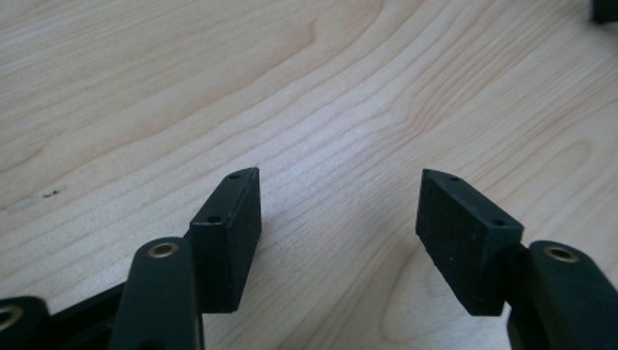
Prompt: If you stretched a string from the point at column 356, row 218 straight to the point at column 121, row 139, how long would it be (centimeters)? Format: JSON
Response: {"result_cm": 10}

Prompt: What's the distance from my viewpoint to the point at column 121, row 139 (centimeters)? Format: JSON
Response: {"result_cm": 12}

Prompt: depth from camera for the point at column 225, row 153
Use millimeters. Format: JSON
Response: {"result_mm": 123}

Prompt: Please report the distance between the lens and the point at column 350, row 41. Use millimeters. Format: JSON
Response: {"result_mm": 158}

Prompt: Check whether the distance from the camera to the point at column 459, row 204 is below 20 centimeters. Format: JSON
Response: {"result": true}

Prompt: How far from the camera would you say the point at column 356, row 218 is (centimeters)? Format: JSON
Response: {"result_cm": 11}

